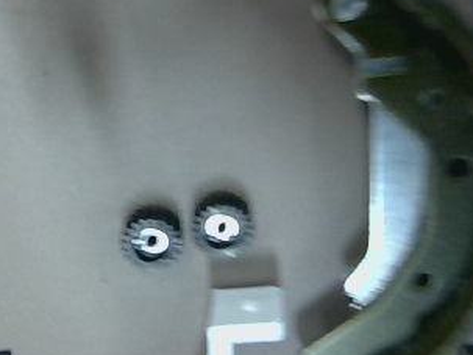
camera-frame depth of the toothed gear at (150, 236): 25.8 cm
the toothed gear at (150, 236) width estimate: 2.1 cm
